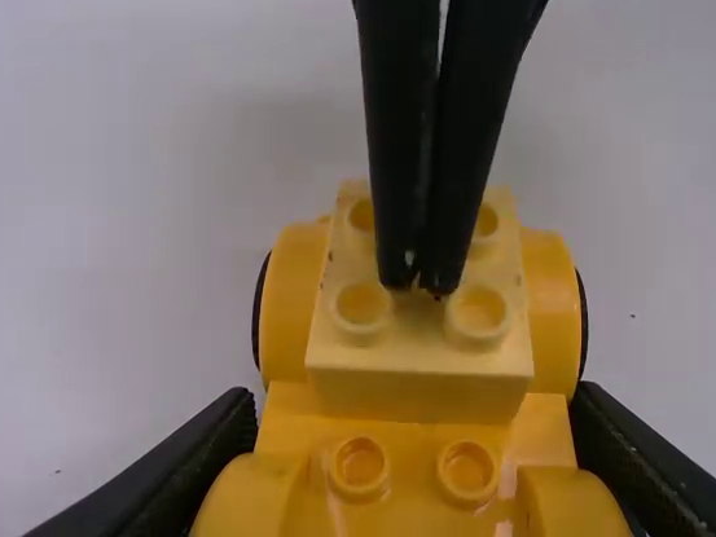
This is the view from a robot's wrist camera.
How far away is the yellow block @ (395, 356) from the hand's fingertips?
about 2.9 centimetres
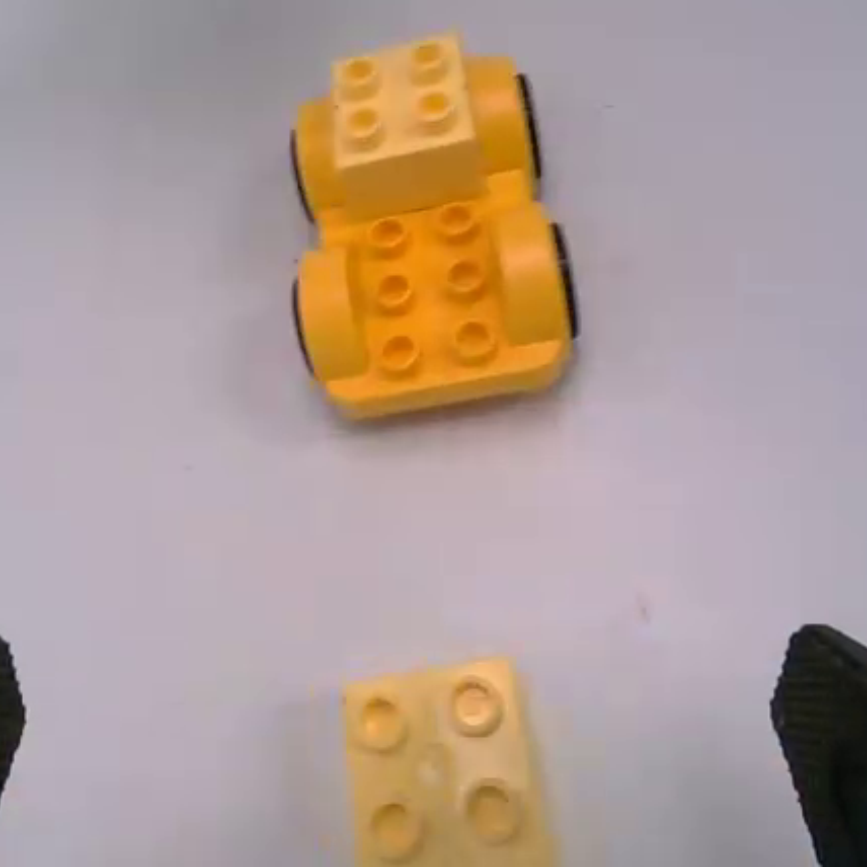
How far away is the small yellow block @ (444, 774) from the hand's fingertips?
about 5.1 centimetres
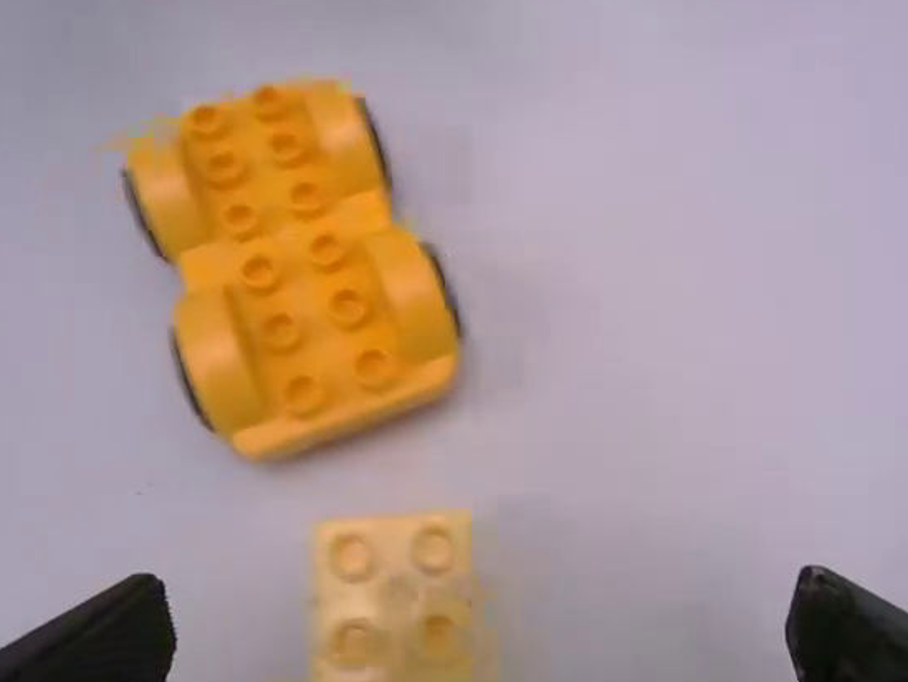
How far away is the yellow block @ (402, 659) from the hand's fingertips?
about 3.6 centimetres
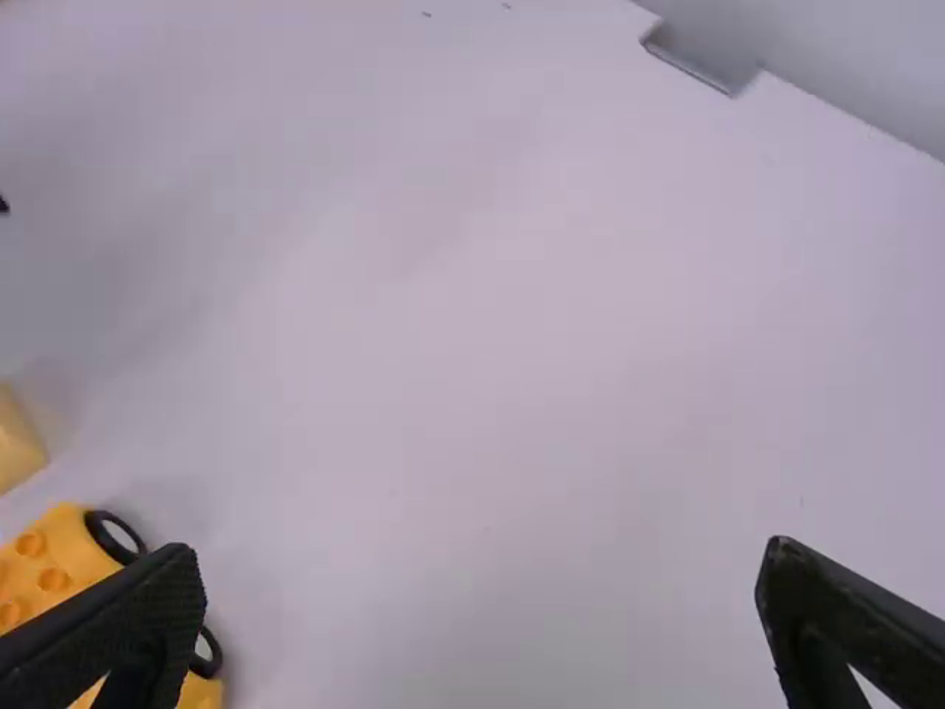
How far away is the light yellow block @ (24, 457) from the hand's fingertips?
about 22.3 centimetres
